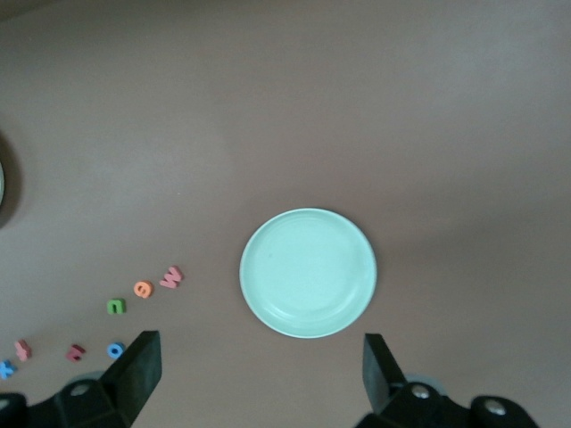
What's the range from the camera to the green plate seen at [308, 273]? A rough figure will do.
The depth is 527mm.
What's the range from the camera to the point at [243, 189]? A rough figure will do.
The depth is 517mm.
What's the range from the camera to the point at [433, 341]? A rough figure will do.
The depth is 540mm.
